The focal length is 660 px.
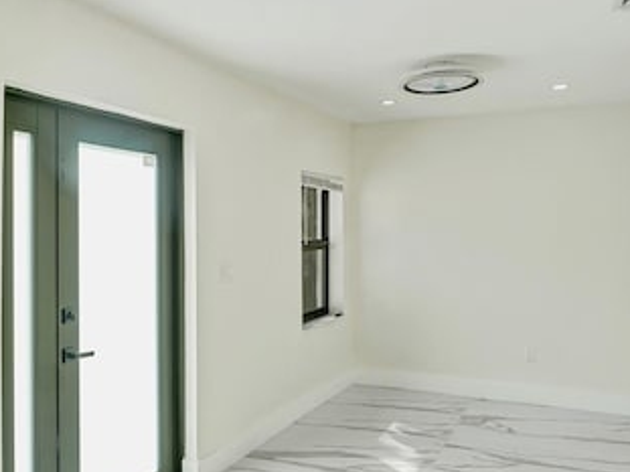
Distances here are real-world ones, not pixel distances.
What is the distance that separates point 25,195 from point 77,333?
0.68 m

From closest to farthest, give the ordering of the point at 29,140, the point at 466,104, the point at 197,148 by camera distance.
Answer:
1. the point at 29,140
2. the point at 197,148
3. the point at 466,104

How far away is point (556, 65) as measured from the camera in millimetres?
3948

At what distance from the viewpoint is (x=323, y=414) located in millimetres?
5044

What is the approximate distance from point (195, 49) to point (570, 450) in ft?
11.1

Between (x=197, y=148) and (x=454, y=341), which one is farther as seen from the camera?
(x=454, y=341)

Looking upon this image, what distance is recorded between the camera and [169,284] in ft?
11.6

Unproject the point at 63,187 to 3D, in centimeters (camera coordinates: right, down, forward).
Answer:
(-110, -21, 277)

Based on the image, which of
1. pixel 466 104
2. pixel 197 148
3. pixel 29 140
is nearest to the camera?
pixel 29 140

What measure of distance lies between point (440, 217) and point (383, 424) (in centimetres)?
187

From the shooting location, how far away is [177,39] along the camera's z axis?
3.23 meters

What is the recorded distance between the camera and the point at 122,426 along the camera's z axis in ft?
10.5

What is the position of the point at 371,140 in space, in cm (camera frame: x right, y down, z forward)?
(50, -86, 595)

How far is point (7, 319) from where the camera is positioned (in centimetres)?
248

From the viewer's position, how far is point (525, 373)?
5548mm

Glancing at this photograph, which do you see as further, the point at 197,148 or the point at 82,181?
the point at 197,148

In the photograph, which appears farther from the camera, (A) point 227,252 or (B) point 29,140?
(A) point 227,252

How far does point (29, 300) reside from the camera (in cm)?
262

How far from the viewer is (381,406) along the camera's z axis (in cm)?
532

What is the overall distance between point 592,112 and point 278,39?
3070 mm

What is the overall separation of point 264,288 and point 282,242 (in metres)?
0.43

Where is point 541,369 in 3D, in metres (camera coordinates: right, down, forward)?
(1.81, 1.07, 5.50)

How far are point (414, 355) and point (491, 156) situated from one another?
6.03ft
